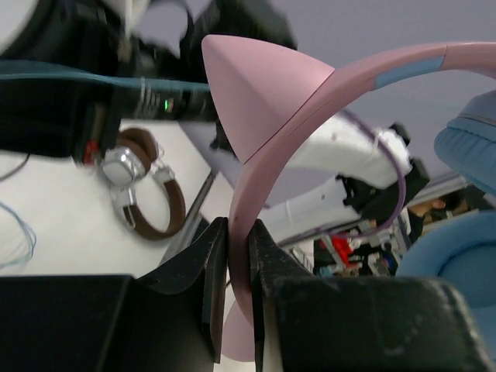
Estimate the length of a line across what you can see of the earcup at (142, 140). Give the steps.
Real size ≈ 6.6 cm
Edges: (127, 129), (157, 152)
Size in the image = √((157 − 127)² + (152 − 129)²) = 38 px
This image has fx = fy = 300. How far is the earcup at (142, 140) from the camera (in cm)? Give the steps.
Distance from the camera = focal length × real size ÷ size in the image = 300 × 6.6 ÷ 38 = 52.1 cm
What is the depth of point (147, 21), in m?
0.672
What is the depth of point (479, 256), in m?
0.161
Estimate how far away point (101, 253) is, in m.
0.454
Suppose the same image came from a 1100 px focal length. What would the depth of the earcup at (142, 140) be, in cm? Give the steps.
Distance from the camera = focal length × real size ÷ size in the image = 1100 × 6.6 ÷ 38 = 191.1 cm
